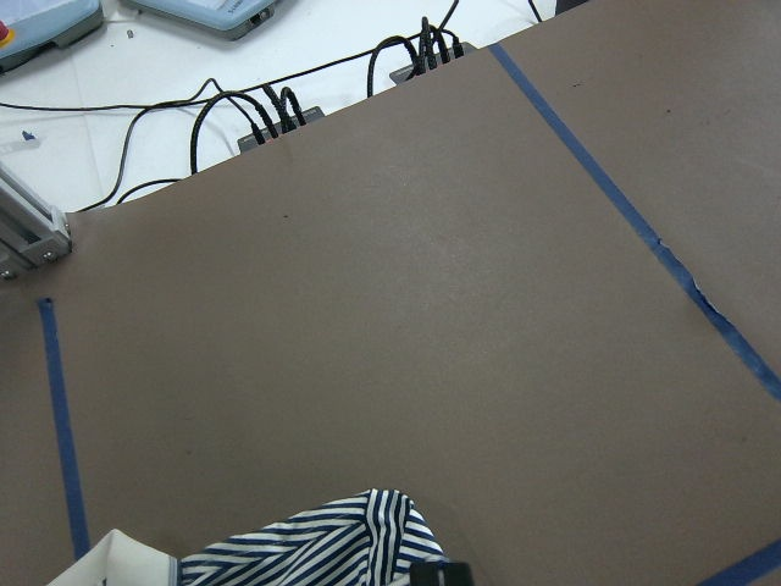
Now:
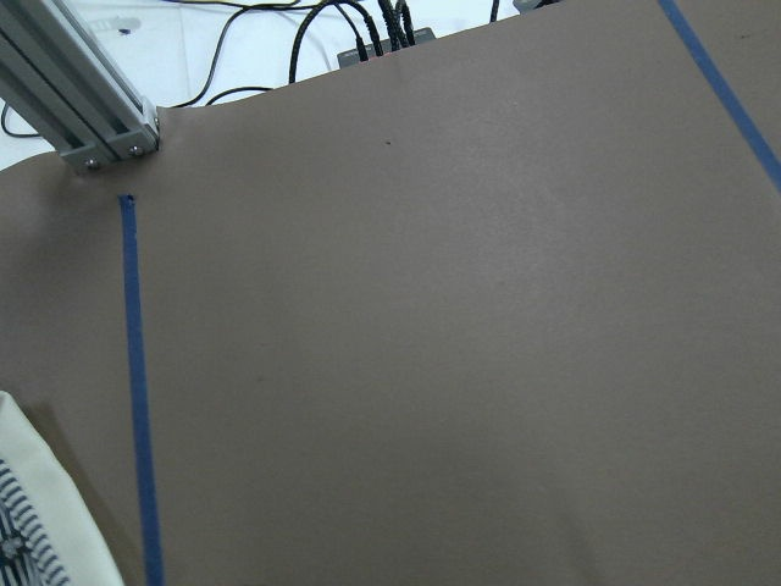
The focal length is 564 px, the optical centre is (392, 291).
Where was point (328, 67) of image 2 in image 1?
[231, 153]
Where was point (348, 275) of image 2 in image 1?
[262, 341]
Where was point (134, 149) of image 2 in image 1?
[48, 255]
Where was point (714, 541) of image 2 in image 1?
[609, 524]
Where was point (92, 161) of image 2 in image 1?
[7, 272]
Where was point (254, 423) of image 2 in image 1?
[188, 493]
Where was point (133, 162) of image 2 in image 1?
[48, 267]
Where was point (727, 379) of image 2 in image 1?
[601, 378]
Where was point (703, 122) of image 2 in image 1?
[552, 162]
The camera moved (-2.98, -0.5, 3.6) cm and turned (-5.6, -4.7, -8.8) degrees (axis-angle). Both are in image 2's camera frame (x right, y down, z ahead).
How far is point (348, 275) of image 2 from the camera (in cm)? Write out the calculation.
Same point in image 1: (262, 341)
Lens distortion: small
Without the rotation = (262, 341) rotated by (5.6, 4.7, 8.8) degrees = (308, 269)
Shift in x = 308 - 348 = -40 px
Pixels from centre = 308 - 392 = -84 px
Depth = (focal length * move right - pixels from centre * move ahead) / shift = (564 * (-2.98) - (-84) * 3.6) / (-40) = (-1680.72 - (-302.4)) / (-40) = -1378.32 / (-40) = 34.5 cm
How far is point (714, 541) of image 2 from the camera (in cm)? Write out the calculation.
Same point in image 1: (609, 524)
Lens distortion: small
Without the rotation = (609, 524) rotated by (5.6, 4.7, 8.8) degrees = (620, 502)
Shift in x = 620 - 714 = -94 px
Pixels from centre = 620 - 392 = 228 px
Depth = (focal length * move right - pixels from centre * move ahead) / shift = (564 * (-2.98) - 228 * 3.6) / (-94) = (-1680.72 - 820.8) / (-94) = -2501.52 / (-94) = 26.6 cm
